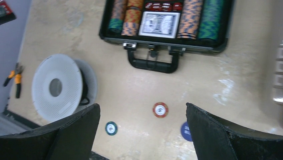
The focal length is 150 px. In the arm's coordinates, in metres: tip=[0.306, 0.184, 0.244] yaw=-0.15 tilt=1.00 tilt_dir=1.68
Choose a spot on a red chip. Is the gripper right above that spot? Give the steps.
Red chip: pixel (160, 110)
Going straight down, the gripper lands at: (177, 104)
Offset right in the picture: about -0.043 m
Offset up in the picture: about -0.015 m
Picture right, in the arm's axes = (cos(yaw), sin(yaw)) = (cos(-0.15), sin(-0.15)) = (0.989, -0.149)
Picture up, in the arm's axes = (-sin(yaw), cos(yaw)) = (0.149, 0.989)
Move = offset right * picture right + offset up * picture up = -0.043 * (0.989, -0.149) + (-0.015) * (0.149, 0.989) = (-0.045, -0.008) m
Goal = tip + move = (0.306, 0.184) + (-0.045, -0.008) = (0.261, 0.176) m
Distance to move = sqrt((-0.045)^2 + (-0.008)^2) = 0.046 m
Lined up (within 0.02 m)? 0.046 >= 0.02, so no
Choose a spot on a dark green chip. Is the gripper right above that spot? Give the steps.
Dark green chip: pixel (111, 128)
Going straight down, the gripper lands at: (177, 104)
Offset right in the picture: about -0.191 m
Offset up in the picture: about -0.068 m
Picture right, in the arm's axes = (cos(yaw), sin(yaw)) = (cos(-0.15), sin(-0.15)) = (0.989, -0.149)
Picture up, in the arm's axes = (-sin(yaw), cos(yaw)) = (0.149, 0.989)
Move = offset right * picture right + offset up * picture up = -0.191 * (0.989, -0.149) + (-0.068) * (0.149, 0.989) = (-0.199, -0.039) m
Goal = tip + move = (0.306, 0.184) + (-0.199, -0.039) = (0.107, 0.145) m
Distance to move = sqrt((-0.199)^2 + (-0.039)^2) = 0.203 m
Lined up (within 0.02 m)? 0.203 >= 0.02, so no
